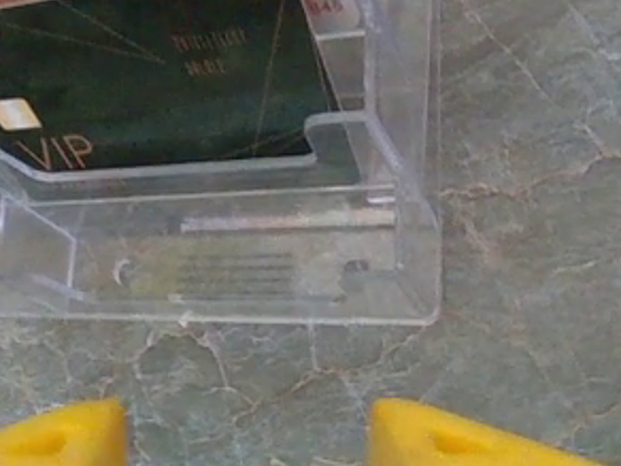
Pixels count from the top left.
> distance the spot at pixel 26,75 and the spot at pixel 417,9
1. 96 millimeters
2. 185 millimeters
1
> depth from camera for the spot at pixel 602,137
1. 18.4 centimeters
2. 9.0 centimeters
1
